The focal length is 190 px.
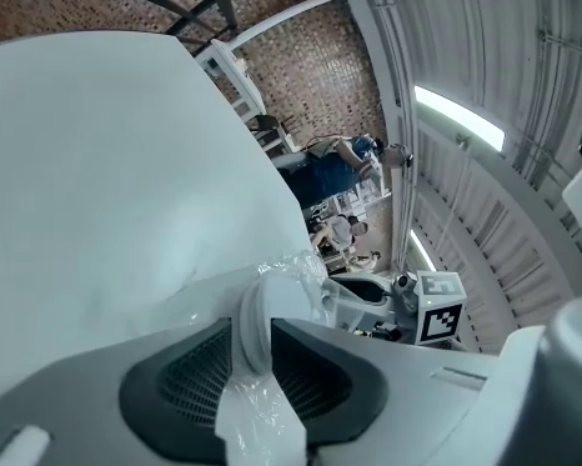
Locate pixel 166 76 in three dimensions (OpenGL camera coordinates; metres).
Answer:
(-0.154, 0.210, -0.170)

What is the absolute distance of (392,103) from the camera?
252.2cm

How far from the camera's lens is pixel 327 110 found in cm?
252.2

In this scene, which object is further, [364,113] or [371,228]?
[371,228]

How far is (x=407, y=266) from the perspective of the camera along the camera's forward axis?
5.291 meters

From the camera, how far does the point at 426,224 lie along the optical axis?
4217 mm

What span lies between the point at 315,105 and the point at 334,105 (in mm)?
286

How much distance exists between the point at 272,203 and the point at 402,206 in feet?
15.630

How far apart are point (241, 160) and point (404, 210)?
473.6cm

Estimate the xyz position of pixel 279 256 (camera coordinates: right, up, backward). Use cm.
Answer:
(-1.9, -4.0, -31.3)

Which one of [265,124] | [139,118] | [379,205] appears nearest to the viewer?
[139,118]

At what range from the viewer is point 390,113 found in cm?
264.4

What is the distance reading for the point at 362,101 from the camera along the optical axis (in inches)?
98.12

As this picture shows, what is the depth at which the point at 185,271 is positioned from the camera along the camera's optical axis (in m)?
0.121

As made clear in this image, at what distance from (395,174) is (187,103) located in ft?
13.697

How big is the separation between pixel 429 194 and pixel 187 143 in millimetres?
4263

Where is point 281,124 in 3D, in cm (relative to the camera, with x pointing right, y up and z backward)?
(-9.4, 159.9, -256.2)

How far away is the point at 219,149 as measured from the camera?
24.6 centimetres

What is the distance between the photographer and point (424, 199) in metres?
3.397

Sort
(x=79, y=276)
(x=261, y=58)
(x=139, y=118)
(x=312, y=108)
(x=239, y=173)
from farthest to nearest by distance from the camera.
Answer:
(x=312, y=108) → (x=261, y=58) → (x=239, y=173) → (x=139, y=118) → (x=79, y=276)

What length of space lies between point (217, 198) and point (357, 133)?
333.0 centimetres

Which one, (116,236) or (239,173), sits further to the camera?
(239,173)

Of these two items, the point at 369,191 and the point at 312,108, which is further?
the point at 369,191
